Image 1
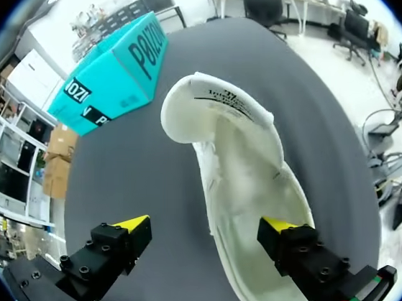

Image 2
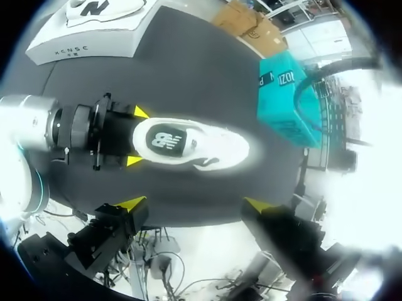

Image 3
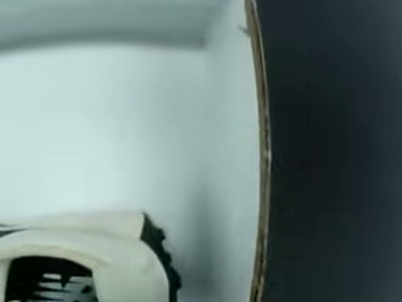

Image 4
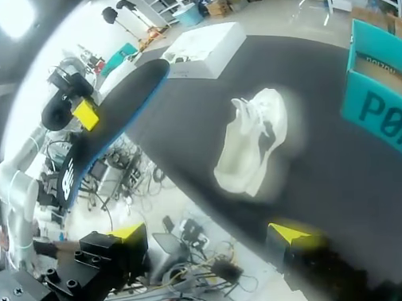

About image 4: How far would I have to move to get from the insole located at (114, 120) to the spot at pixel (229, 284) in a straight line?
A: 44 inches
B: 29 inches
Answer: A: 44 inches
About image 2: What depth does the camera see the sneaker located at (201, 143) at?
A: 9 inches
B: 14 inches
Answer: A: 9 inches
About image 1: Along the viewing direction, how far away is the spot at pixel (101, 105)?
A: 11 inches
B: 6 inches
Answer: A: 11 inches
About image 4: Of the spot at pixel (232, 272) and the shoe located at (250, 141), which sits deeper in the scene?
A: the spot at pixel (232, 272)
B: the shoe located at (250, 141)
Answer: A: the spot at pixel (232, 272)
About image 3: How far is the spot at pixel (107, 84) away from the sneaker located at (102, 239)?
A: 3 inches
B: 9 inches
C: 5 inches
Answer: C: 5 inches
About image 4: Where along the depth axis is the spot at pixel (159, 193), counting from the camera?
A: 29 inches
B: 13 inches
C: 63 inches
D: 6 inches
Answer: C: 63 inches
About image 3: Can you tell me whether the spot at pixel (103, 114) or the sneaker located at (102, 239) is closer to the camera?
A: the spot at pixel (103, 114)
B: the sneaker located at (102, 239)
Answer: B: the sneaker located at (102, 239)
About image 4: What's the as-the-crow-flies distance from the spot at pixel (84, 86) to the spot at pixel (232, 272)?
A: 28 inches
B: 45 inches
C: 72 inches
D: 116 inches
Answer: B: 45 inches
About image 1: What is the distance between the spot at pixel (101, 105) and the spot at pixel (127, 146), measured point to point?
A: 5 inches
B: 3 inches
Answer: A: 5 inches
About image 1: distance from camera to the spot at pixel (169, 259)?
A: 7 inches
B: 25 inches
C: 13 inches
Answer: A: 7 inches
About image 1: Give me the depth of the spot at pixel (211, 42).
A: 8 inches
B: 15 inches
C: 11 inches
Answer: B: 15 inches
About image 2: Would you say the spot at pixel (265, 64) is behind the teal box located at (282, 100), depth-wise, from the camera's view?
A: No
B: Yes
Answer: B: Yes
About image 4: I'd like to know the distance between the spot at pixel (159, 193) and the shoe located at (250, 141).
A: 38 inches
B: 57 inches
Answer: B: 57 inches
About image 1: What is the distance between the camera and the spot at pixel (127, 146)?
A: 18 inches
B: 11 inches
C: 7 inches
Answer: B: 11 inches
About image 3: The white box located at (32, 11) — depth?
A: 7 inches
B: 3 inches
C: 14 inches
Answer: A: 7 inches
